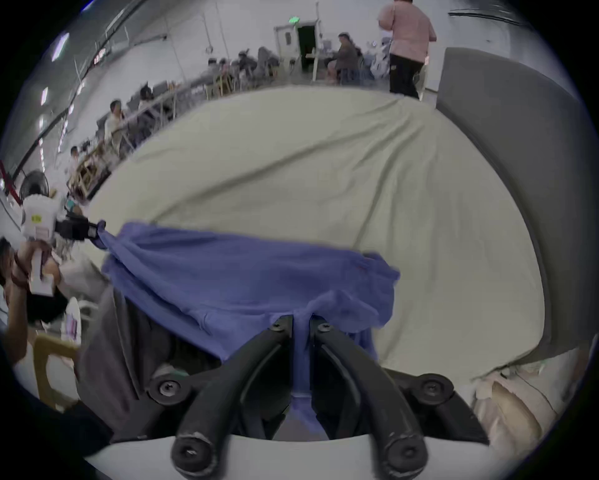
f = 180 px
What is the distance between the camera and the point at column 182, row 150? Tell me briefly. Around 53.3cm.
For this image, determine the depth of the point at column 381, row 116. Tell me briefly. I'd estimate 54.5cm.
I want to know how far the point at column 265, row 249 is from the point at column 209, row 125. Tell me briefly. Roughly 77.4cm in a straight line.
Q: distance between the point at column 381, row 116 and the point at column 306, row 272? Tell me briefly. It's about 71.8cm.
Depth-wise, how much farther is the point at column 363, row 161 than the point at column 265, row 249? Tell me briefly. The point at column 363, row 161 is farther by 11.5cm.
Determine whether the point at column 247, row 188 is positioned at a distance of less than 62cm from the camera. Yes.
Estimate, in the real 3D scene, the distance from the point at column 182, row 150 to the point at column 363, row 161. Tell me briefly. That's roughly 64.5cm.
